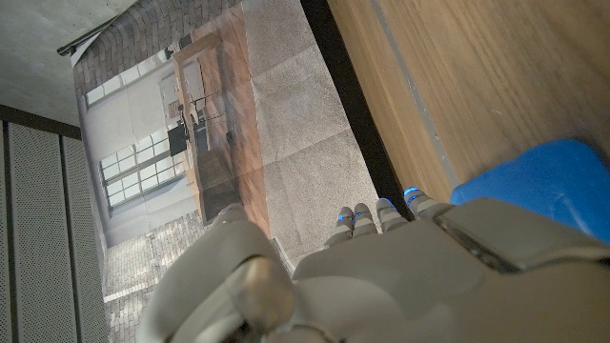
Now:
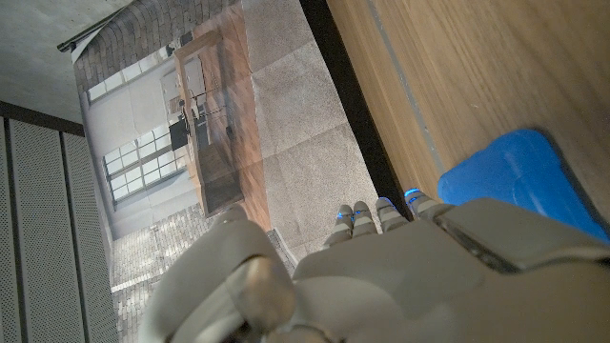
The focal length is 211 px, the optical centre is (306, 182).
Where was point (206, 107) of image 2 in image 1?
[205, 112]
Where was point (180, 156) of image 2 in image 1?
[179, 162]
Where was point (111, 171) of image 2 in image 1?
[107, 177]
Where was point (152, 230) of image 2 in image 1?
[149, 237]
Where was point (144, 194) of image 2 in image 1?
[141, 201]
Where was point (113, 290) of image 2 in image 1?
[106, 300]
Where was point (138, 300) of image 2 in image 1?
[132, 311]
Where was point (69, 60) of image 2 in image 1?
[68, 64]
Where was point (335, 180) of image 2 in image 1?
[338, 188]
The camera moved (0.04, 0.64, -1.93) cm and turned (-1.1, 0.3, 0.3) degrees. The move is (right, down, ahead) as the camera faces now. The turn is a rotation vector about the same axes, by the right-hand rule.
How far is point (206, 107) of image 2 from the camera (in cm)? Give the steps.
Match in image 1: (205, 112)
Lens distortion: small, but non-square pixels can throw off triangulation
Depth by eye: about 61.0 cm
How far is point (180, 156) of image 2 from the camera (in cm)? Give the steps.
Match in image 1: (179, 162)
Lens distortion: small
Corrected for the turn = (179, 162) rotated by (1.1, -0.3, -0.3) degrees = (177, 159)
Shift in x = 177 - 180 = -3 px, too small to triangulate
Depth by eye: about 61.0 cm
